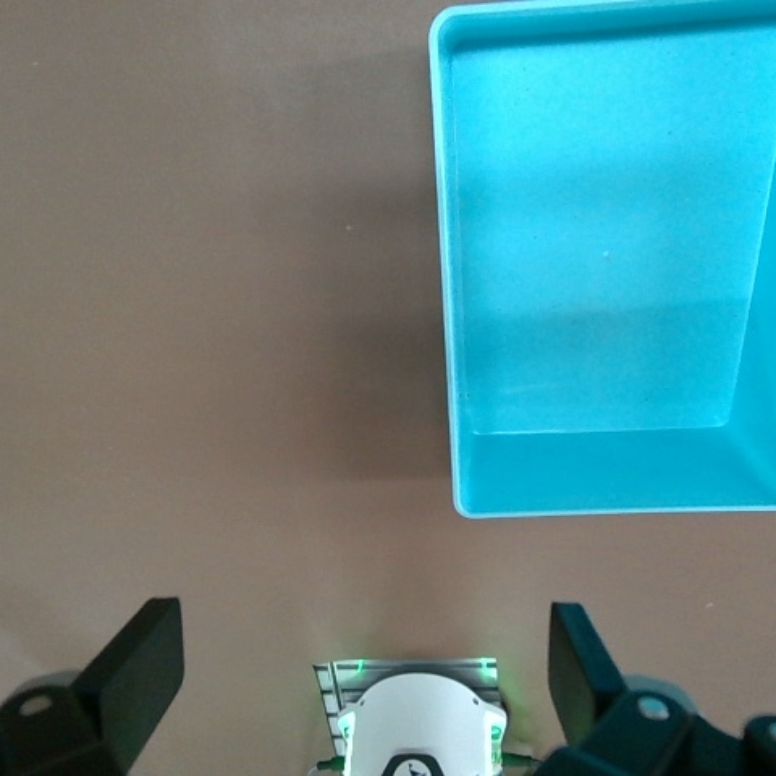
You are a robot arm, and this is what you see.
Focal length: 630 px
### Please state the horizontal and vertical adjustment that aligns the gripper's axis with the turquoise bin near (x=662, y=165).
Right by 18.6 cm, then up by 18.3 cm

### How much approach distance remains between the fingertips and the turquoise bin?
~28.8 cm

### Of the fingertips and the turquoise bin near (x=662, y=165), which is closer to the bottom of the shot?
The fingertips

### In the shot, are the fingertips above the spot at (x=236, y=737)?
Yes

